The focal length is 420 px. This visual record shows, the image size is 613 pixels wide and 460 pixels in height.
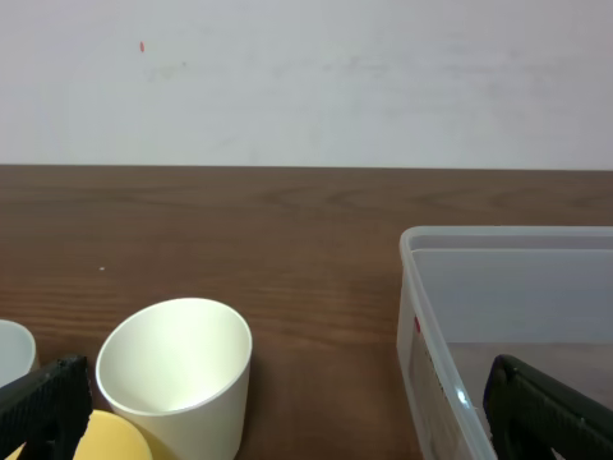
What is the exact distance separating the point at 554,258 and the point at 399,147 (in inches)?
13.15

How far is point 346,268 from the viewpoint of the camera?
405 mm

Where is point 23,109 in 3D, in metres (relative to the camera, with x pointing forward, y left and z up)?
(0.556, 0.397, 0.170)

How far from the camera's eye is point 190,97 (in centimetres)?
55.1

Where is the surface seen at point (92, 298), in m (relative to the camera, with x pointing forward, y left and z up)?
(0.356, 0.190, -0.061)

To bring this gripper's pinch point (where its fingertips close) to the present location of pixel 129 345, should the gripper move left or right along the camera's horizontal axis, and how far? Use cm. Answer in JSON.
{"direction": "left", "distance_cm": 9.0}

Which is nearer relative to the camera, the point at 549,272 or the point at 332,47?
the point at 549,272

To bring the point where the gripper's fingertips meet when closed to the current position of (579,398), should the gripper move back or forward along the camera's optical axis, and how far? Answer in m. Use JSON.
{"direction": "back", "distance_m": 0.021}

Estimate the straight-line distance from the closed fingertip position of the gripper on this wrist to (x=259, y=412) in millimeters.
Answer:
195

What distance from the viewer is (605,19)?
1.686 ft

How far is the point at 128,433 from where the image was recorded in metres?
0.170

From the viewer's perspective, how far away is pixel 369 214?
496 millimetres

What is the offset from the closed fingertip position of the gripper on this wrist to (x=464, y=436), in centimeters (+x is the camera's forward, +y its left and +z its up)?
(6.4, -6.6, -4.4)

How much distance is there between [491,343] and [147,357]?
0.826 feet

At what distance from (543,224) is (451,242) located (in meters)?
0.265

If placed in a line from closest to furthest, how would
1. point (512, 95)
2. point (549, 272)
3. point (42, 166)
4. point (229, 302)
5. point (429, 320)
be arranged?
1. point (429, 320)
2. point (549, 272)
3. point (229, 302)
4. point (512, 95)
5. point (42, 166)

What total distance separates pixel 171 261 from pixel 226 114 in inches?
9.72

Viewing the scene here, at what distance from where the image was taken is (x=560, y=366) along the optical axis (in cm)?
31.0

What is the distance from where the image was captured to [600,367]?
0.310 metres

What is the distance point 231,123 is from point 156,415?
0.458m

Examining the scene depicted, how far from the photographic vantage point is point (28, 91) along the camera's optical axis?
0.544m

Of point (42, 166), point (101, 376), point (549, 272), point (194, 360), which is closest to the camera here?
point (101, 376)

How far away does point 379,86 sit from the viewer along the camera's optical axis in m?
0.546

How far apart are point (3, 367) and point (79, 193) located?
0.350m

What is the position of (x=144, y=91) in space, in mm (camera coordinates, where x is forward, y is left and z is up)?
(545, 218, 186)

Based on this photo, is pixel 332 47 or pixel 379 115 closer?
pixel 332 47
